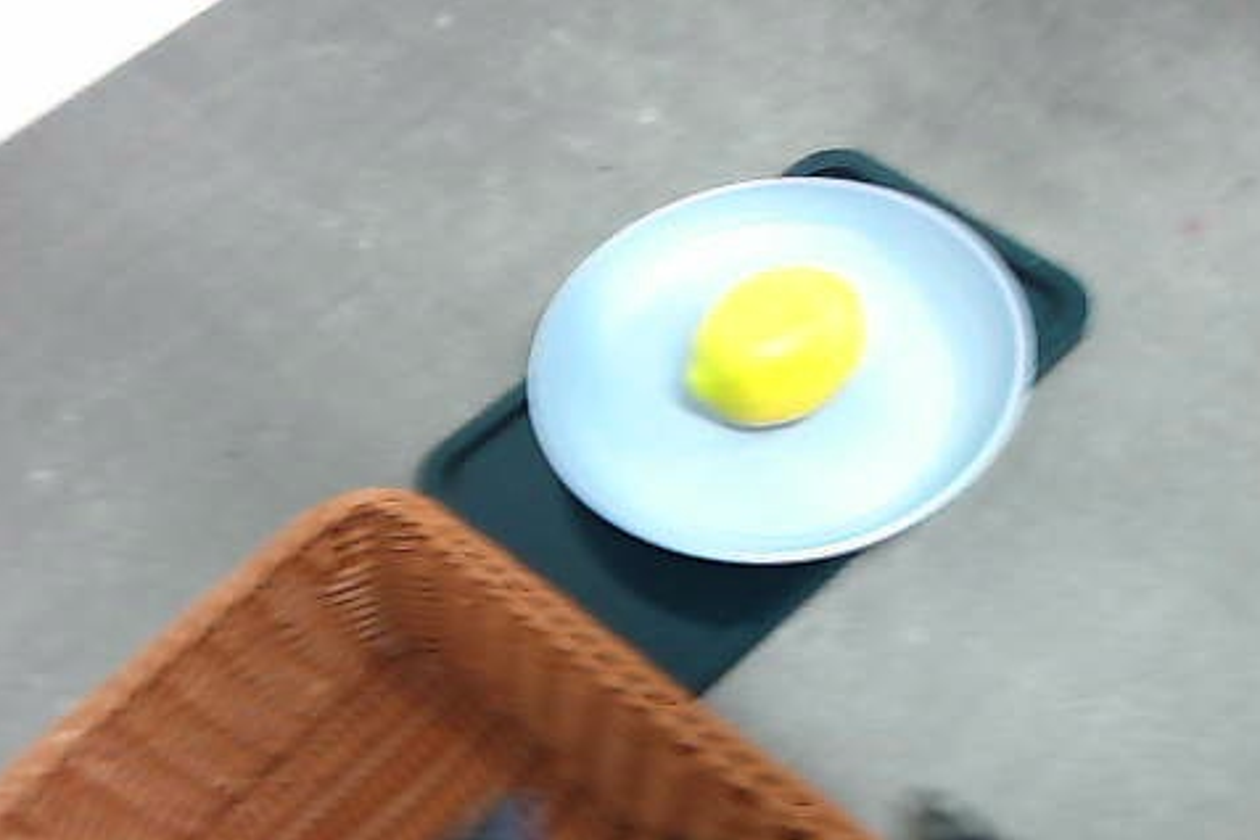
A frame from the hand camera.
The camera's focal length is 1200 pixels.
Prompt: Width of the lemon greater than 4.2 centimeters?
Response: yes

Prompt: Quick check: how far is the basket at (199,801) from the lemon at (775,344)? A rough figure will do.
Response: 27 centimeters

Prompt: I want to know how far the basket is from the camera. A rough figure will do.
Response: 43 centimeters

Prompt: Give me the range from the camera to the lemon. A rough figure will do.
Response: 46 centimeters

